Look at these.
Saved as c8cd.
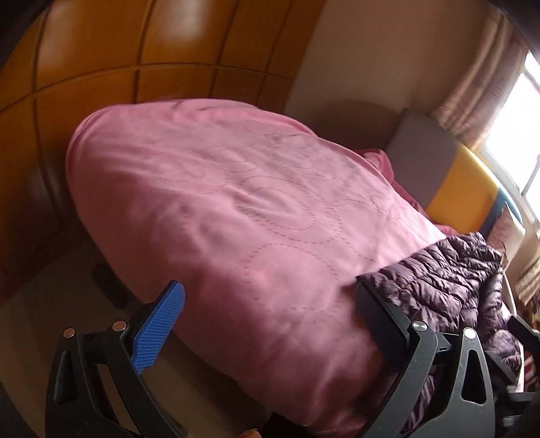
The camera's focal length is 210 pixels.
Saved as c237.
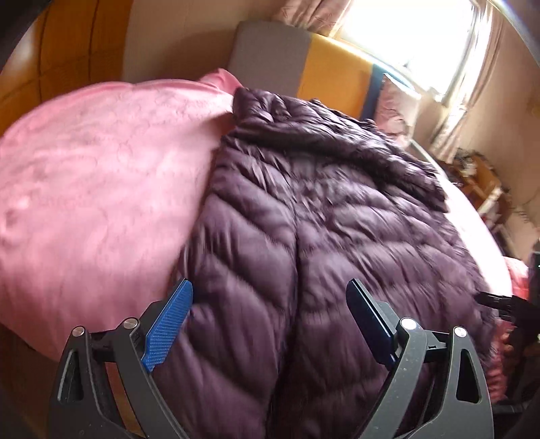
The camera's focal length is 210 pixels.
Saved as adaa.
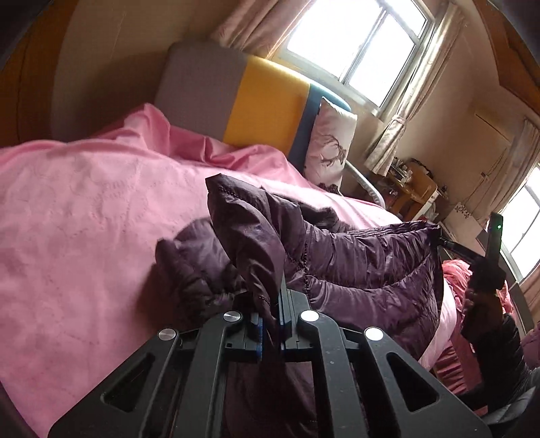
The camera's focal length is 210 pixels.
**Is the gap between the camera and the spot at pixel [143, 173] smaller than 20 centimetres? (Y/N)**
N

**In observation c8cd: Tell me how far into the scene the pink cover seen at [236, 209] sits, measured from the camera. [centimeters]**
26.2 centimetres

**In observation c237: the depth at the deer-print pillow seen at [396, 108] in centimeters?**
88.1 centimetres

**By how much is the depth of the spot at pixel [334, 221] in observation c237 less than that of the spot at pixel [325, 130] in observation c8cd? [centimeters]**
120.3 centimetres

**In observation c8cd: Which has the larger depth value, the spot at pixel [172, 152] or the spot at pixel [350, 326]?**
the spot at pixel [172, 152]

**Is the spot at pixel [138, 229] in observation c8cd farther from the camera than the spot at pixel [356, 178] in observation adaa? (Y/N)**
N

